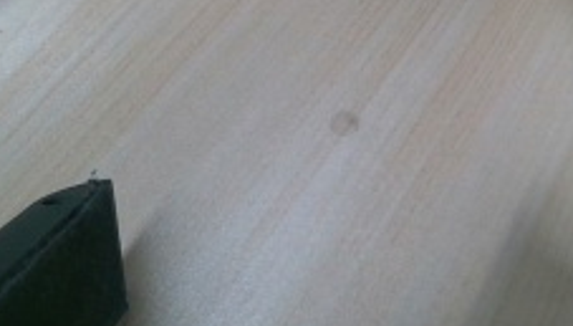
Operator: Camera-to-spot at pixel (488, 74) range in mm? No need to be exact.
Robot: 129 millimeters
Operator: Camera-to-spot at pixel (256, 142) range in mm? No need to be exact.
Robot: 120 millimeters
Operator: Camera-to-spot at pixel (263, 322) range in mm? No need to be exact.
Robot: 102 millimeters
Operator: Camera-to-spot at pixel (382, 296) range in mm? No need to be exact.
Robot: 104 millimeters
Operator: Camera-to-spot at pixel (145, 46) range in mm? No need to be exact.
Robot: 133 millimeters
